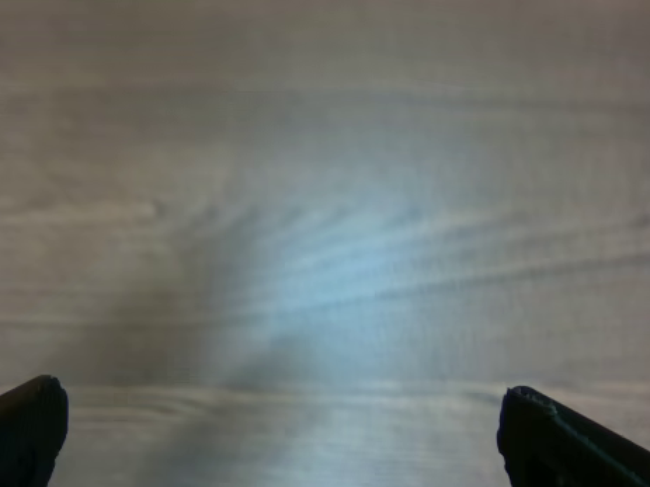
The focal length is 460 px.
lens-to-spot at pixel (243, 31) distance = 33.5 centimetres.
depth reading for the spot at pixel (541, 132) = 35.9 centimetres.
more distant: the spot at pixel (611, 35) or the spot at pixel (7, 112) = The spot at pixel (611, 35).
